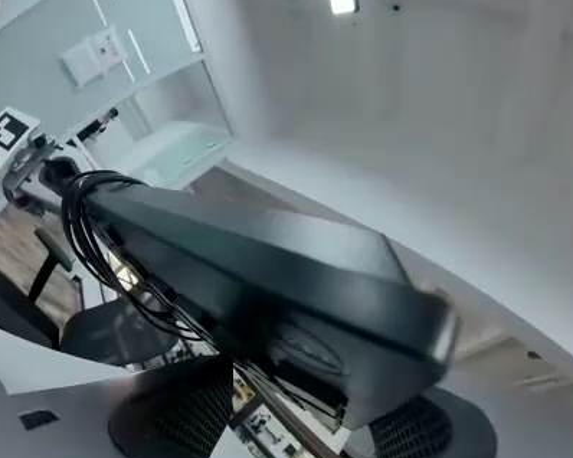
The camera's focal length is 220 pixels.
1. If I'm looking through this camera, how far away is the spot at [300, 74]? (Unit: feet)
about 8.1ft
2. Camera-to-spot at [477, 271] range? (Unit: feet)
about 3.1ft
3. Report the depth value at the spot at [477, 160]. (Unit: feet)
about 5.2ft
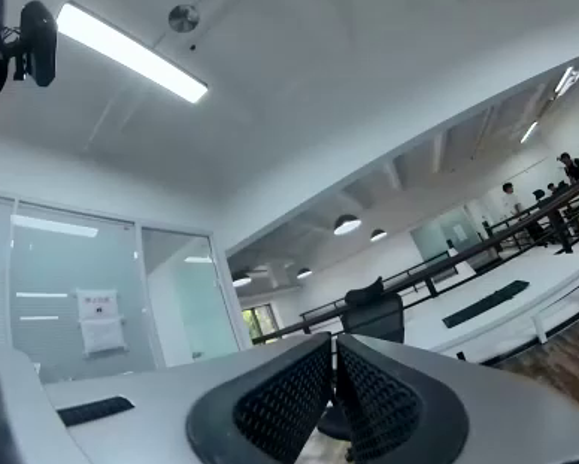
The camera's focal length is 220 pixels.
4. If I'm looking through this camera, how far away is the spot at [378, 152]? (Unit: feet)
about 6.2ft
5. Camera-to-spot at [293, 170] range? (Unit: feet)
about 7.9ft
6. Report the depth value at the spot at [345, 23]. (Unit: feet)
about 6.2ft
